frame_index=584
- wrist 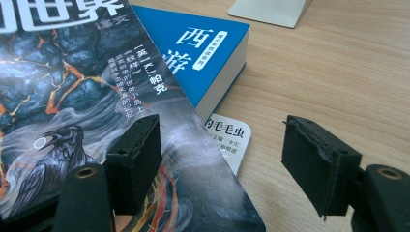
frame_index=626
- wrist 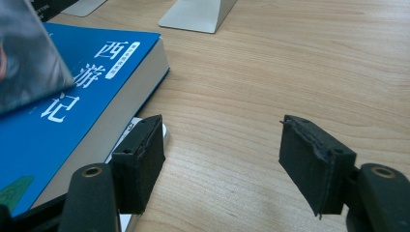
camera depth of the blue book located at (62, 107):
150 mm.
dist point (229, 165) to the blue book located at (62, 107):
128 mm.
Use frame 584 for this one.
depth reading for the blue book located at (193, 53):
158 mm.
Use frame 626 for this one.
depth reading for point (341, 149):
67 mm.
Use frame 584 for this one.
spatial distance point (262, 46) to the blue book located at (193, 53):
92 mm.
